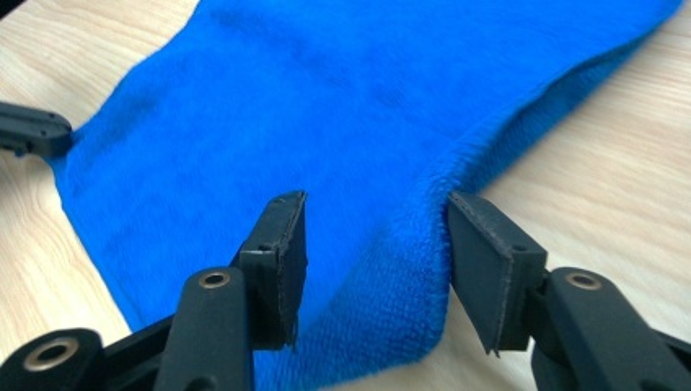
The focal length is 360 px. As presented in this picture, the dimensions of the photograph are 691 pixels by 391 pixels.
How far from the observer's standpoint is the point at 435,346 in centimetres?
11.2

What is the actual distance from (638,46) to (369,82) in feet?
0.40

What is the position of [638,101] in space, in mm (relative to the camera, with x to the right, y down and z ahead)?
(119, -38, 142)

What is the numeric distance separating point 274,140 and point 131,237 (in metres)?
0.09

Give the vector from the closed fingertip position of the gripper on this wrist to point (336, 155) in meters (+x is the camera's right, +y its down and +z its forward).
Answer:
(-0.013, -0.025, 0.058)

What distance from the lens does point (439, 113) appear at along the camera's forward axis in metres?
0.17

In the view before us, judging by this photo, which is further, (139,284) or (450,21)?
(450,21)

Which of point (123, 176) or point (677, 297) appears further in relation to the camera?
point (123, 176)

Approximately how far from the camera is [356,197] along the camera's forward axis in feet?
0.51

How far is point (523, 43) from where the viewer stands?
0.564 ft

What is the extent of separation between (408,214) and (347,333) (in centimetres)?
3.9

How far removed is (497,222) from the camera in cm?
8.0

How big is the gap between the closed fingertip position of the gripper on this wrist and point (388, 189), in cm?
4.3

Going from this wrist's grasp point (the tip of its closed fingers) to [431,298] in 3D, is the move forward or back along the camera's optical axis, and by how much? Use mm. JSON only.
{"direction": "back", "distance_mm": 18}

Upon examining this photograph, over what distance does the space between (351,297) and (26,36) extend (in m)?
0.45

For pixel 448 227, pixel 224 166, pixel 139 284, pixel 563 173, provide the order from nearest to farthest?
pixel 448 227 → pixel 563 173 → pixel 139 284 → pixel 224 166

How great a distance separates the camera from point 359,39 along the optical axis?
0.20 meters

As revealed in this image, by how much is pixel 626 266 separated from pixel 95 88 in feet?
1.11

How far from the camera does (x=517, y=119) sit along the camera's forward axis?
5.30 inches

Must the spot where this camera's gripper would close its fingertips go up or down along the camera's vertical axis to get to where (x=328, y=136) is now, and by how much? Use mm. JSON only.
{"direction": "up", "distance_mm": 36}

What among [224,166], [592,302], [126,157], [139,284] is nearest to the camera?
[592,302]

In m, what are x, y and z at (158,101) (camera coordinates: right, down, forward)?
(-0.123, -0.062, 0.232)

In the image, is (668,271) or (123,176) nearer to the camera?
(668,271)

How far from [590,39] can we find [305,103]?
13.9cm

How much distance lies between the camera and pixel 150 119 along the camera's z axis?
0.23 m

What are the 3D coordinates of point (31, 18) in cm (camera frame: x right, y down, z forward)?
(-33.3, -18.8, 37.6)

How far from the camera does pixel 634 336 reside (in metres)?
0.05
